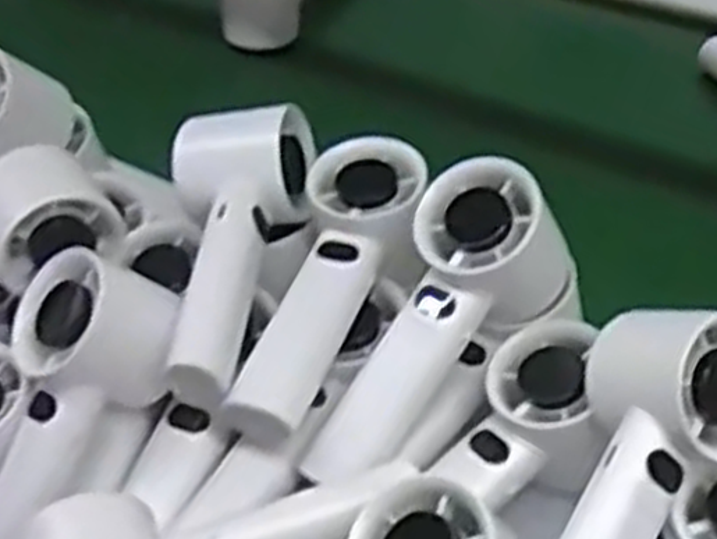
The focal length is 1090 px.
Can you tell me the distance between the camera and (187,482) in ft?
1.550

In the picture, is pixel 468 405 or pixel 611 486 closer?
pixel 611 486

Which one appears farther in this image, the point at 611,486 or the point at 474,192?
the point at 474,192

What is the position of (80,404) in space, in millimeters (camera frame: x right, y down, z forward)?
(-118, 57, 470)

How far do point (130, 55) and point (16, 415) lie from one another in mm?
751

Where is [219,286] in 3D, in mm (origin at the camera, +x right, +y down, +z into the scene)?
(-61, 7, 487)

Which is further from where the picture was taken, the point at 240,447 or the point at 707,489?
the point at 240,447

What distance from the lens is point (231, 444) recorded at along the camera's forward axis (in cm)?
48.2

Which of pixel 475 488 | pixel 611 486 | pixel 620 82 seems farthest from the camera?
pixel 620 82

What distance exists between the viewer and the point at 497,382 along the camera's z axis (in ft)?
1.573

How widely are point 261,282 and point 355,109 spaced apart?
14.33 inches

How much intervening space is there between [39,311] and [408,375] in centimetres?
16.3

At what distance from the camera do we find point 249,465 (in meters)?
0.474

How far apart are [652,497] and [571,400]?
66mm

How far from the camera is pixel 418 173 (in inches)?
20.59

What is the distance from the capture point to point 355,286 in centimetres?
50.0

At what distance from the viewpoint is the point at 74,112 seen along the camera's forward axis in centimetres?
62.0

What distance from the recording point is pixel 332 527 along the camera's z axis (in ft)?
1.382

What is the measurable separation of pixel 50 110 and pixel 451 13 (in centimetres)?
35.6

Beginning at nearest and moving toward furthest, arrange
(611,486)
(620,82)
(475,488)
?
(611,486), (475,488), (620,82)

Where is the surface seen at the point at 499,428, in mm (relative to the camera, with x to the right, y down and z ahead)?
(61, 68, 468)

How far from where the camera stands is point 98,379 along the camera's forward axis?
0.473 m

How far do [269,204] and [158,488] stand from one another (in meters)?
0.140
